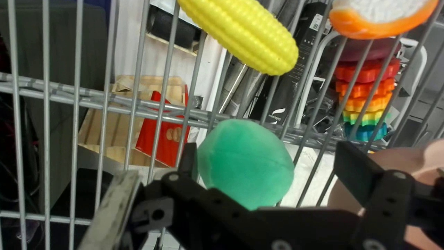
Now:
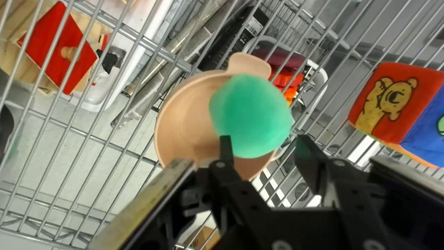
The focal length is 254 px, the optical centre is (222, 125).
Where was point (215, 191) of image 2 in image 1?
on the gripper
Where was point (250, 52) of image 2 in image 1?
[326, 53]
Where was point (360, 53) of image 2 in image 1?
out of view
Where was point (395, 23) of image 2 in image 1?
out of view
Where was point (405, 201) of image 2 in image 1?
on the gripper
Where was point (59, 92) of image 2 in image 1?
hidden
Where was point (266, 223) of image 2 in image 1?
on the gripper
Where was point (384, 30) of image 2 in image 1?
out of view
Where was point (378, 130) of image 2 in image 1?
out of view
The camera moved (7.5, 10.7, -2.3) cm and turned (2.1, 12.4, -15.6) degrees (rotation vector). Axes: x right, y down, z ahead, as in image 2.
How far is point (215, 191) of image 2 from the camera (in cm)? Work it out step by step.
Match in image 1: it moves with the camera, so can't triangulate
Estimated depth ≈ 9.6 cm
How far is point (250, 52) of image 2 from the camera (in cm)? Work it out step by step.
Match in image 1: (326, 53)
Lens distortion: small
Without the rotation = (326, 53) rotated by (-2.1, -12.4, 15.6) degrees = (279, 88)
Shift in y = 88 − 52 = 36 px
Pixels from centre = 88 − 125 = -37 px
Depth = (focal length × move down − pixels from centre × move ahead) / shift = (254 × 10.7 − (-37) × (-2.3)) / 36 = (2717.8 − 85.1) / 36 = 2632.7 / 36 = 73.1 cm
